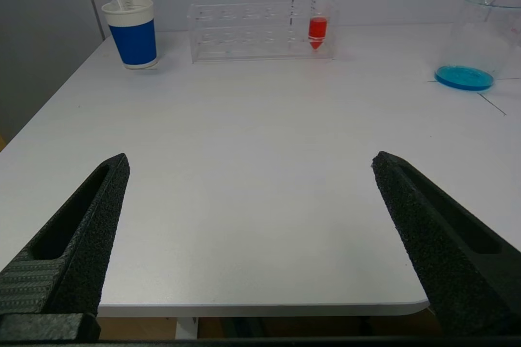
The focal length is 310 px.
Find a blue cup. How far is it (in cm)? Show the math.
Pixel: (133, 33)
Endpoints: (112, 35), (154, 32)
Span in the image = sqrt((154 - 112)**2 + (35 - 32)**2) = 42 px
Physical span ~ 6.7 cm
Distance = focal length * physical span / span in the image = 310 * 6.7 / 42 = 49.5 cm
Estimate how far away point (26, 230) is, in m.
0.272
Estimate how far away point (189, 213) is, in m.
0.278
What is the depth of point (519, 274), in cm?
6.9
